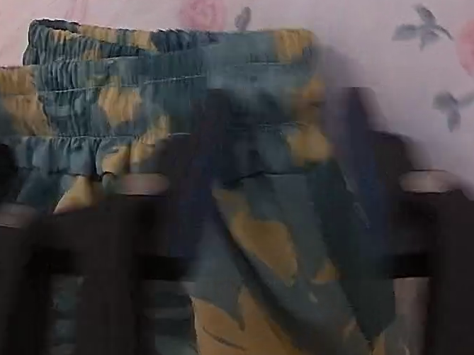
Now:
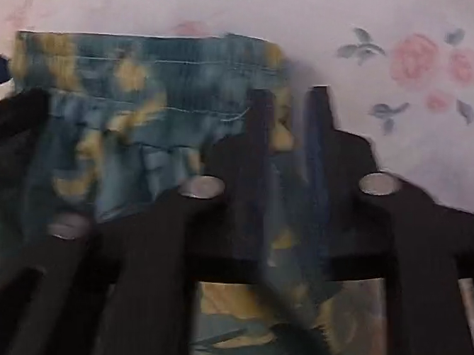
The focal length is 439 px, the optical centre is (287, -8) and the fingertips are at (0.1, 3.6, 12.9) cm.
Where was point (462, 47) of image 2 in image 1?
out of view
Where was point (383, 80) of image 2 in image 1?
[449, 67]
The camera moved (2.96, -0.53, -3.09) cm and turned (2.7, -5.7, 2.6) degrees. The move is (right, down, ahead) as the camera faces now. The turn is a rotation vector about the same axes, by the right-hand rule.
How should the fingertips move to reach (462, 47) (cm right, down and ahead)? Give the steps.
Same point in image 1: out of view, so can't triangulate
Depth by eye ≈ 14.1 cm
Right of the camera ≈ 6.0 cm
Down from the camera ≈ 1.9 cm
Offset = (right, down, depth) − fingertips = (6.0, 1.9, 14.1) − (0.1, 3.6, 12.9) = (5.9, -1.7, 1.2) cm
If I closed now, would that point be between the fingertips? no
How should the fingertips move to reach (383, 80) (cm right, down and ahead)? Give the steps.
Same point in image 1: (449, 67)
Lens distortion: large, but it mostly cancels out here
Without the rotation = (449, 67) rotated by (-2.7, 5.7, -2.6) degrees = (506, 83)
Shift in x = 506 − 383 = 123 px
Pixels from centre = 506 − 287 = 219 px
Depth = (focal length × move right − pixels from centre × move ahead) / shift = (439 × 2.96 − 219 × (-3.09)) / 123 = (1299.44 − (-676.71)) / 123 = 1976.15 / 123 = 16.1 cm
Right of the camera = (x − centre x) × depth / focal length = (383 − 287) × 16.1 / 439 = 3.5 cm
Down from the camera = (y − centre y) × depth / focal length = (80 − (-8)) × 16.1 / 439 = 3.2 cm
Offset = (right, down, depth) − fingertips = (3.5, 3.2, 16.1) − (0.1, 3.6, 12.9) = (3.4, -0.4, 3.2) cm
If I closed now, would that point be between the fingertips? no
